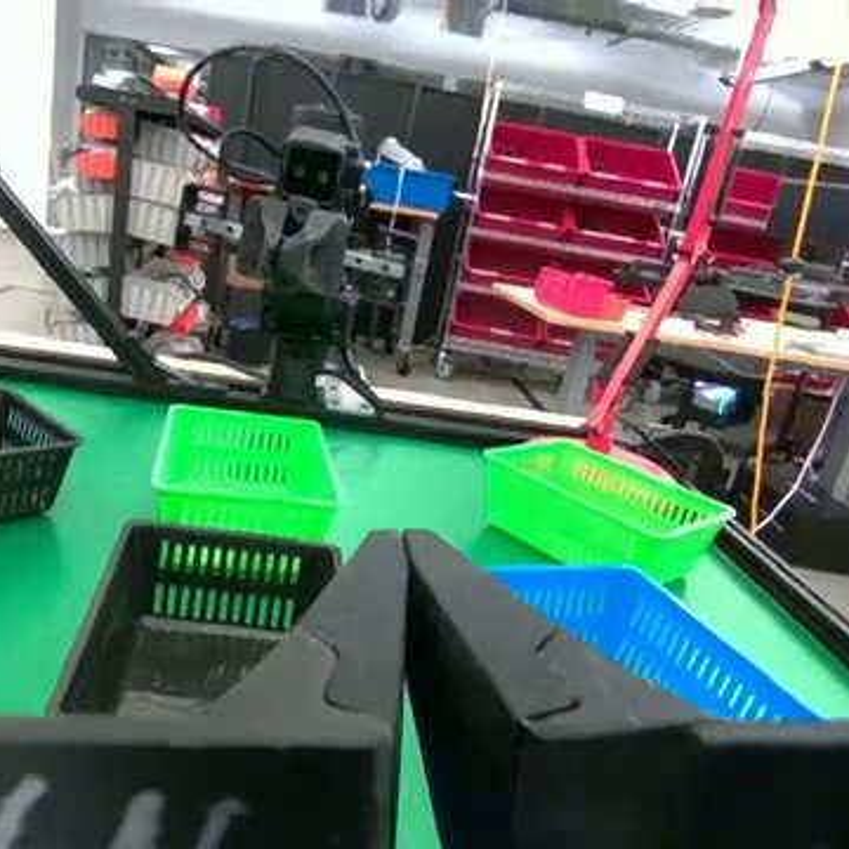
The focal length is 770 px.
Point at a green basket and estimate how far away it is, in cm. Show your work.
Location: (581, 505)
Endpoints: (490, 468), (699, 555)
Apparent size = √((699 − 490)² + (555 − 468)²) = 226 px
Real size ≈ 15.4 cm
Distance = focal length × real size / apparent size = 770 × 15.4 / 226 = 52.5 cm
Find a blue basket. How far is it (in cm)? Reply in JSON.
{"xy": [607, 602], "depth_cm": 43.5}
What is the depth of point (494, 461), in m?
0.57
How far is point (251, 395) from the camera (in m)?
0.76
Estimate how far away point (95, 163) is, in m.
2.61
